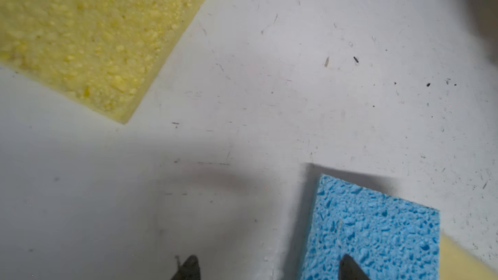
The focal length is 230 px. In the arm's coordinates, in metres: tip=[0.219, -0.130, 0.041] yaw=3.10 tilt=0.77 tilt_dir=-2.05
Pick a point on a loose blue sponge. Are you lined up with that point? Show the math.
Loose blue sponge: at (367, 235)
Where the gripper would land if it went straight down: (241, 247)
Gap right in the image ≈ 0.068 m
Gap up in the image ≈ 0.003 m
Image right, in the arm's axes = (cos(yaw), sin(yaw)) = (cos(3.10), sin(3.10)) = (-0.999, 0.042)
Image up, in the arm's axes = (-sin(yaw), cos(yaw)) = (-0.042, -0.999)
Move = gap right · image right + gap up · image up = 0.068 · (-0.999, 0.042) + 0.003 · (-0.042, -0.999) = (-0.068, 0.000) m
New position = tip + move = (0.219, -0.130) + (-0.068, 0.000) = (0.151, -0.130) m
Distance to move = √((-0.068)² + 0.000²) = 0.068 m
Lined up (within 0.02 m)? 0.068 ≥ 0.02, so no
